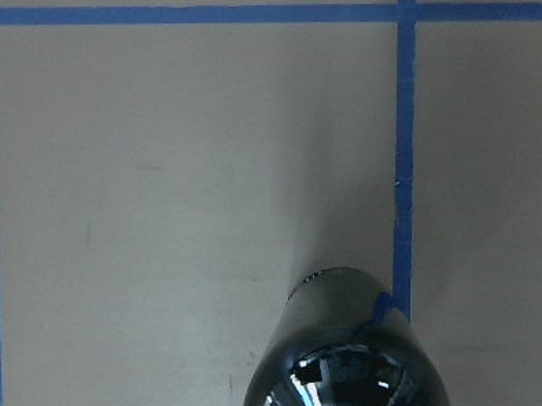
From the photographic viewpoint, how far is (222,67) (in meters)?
0.359

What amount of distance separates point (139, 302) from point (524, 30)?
0.265m

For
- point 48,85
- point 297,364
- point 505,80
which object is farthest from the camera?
point 48,85

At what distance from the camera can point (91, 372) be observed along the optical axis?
377 mm

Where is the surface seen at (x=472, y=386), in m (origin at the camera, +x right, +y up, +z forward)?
(0.116, -0.106, 0.358)

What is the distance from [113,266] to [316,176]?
129 millimetres

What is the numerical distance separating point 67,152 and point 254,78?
11.5 centimetres

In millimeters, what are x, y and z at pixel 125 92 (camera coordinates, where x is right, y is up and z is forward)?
(-82, 62, 365)

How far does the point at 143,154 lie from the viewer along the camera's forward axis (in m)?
0.366

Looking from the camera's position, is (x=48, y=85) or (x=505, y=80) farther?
(x=48, y=85)

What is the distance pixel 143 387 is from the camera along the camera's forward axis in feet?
1.230

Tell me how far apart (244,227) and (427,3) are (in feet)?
0.526

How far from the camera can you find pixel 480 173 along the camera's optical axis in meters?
0.350

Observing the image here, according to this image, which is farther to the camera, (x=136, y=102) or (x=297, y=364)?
(x=136, y=102)

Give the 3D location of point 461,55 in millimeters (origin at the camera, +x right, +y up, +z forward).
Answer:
(105, 81, 347)

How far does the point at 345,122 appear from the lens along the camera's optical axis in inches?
13.97

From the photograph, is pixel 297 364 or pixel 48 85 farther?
pixel 48 85

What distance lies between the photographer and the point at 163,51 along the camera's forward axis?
0.362m

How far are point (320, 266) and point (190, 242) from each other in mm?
76

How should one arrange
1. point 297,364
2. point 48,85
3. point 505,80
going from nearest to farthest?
point 297,364 < point 505,80 < point 48,85

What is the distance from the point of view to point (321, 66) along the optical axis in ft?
1.162

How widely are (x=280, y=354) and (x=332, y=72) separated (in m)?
0.192

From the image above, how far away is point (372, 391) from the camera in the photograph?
193 mm
